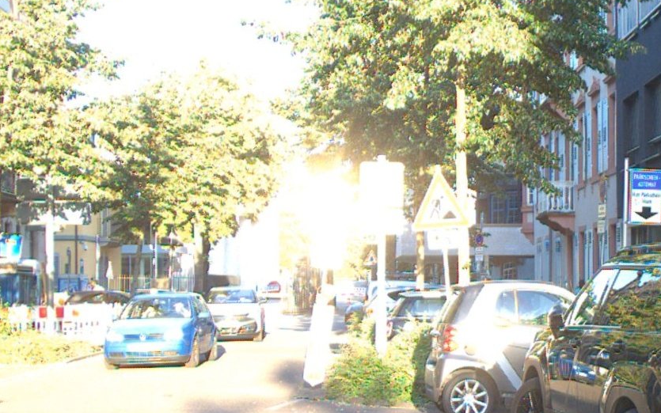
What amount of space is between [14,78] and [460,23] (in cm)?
1334

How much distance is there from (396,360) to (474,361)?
12.4 ft

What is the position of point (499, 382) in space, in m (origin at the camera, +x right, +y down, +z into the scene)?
(1.86, 1.85, 13.95)

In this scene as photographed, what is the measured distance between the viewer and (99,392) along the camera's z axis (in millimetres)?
19064

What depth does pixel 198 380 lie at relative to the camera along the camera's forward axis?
21.5 m

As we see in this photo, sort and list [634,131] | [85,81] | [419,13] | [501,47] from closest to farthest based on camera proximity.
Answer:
[501,47] < [419,13] < [85,81] < [634,131]

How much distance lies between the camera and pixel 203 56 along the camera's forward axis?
243ft

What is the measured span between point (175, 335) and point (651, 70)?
1206cm

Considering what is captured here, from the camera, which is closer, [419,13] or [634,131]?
[419,13]

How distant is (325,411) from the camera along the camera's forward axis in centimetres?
1538

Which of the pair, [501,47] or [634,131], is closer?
[501,47]

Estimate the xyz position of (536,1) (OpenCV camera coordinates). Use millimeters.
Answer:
(3041, -2892, 18836)

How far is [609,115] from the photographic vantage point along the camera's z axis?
3471 centimetres

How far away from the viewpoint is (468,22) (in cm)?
1878

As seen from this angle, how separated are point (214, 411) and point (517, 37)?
6.46 metres

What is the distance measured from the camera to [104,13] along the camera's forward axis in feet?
95.7

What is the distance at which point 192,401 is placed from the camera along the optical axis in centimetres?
1709

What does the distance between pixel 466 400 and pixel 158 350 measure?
1166 cm

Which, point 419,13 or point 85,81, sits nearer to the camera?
point 419,13

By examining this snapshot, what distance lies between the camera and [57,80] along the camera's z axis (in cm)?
2747

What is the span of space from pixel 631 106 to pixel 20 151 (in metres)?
14.6

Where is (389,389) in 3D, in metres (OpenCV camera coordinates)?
(0.78, 2.32, 16.90)

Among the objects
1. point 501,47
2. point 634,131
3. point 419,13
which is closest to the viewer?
point 501,47
